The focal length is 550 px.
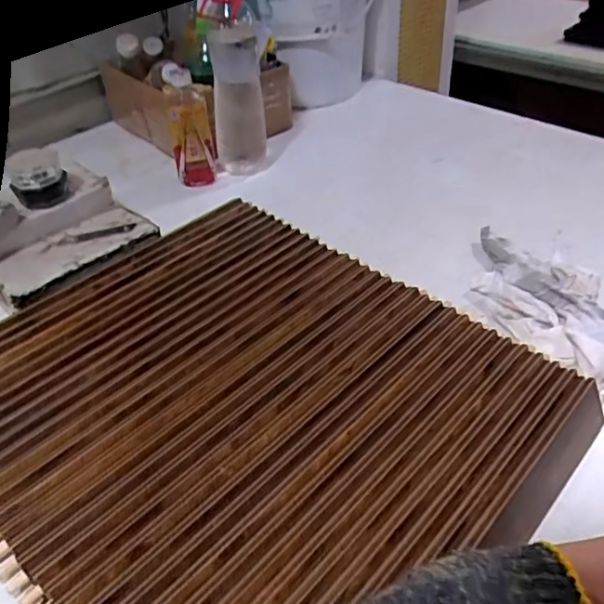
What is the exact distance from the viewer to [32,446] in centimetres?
50.0

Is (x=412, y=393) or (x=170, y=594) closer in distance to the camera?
(x=170, y=594)

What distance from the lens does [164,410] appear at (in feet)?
1.726

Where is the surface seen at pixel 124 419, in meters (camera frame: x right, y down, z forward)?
(-0.167, 0.110, 0.518)

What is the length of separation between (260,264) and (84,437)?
0.959ft

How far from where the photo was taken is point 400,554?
41.4 cm

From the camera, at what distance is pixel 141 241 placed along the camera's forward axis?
2.430 feet

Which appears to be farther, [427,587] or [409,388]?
[409,388]

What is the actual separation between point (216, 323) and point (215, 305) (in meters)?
0.040

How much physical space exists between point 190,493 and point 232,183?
64.5 centimetres

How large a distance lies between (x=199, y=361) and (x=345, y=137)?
2.159 feet

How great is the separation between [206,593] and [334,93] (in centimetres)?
108.8

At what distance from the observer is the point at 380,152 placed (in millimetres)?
1046

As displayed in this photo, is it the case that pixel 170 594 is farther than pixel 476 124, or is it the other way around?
pixel 476 124

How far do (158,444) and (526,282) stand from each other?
46.6cm

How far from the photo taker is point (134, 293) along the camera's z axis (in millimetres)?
660

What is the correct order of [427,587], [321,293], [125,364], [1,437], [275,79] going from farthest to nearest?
[275,79] → [321,293] → [125,364] → [1,437] → [427,587]

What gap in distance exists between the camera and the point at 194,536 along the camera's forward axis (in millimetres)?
431

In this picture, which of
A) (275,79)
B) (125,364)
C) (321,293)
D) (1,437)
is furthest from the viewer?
(275,79)

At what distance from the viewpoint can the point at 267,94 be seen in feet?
3.420

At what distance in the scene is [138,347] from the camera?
0.596 meters

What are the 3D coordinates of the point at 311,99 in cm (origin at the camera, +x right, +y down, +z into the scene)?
(2.1, -43.5, 118.9)

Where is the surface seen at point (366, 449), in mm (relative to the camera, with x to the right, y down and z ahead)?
(57, 129, 484)
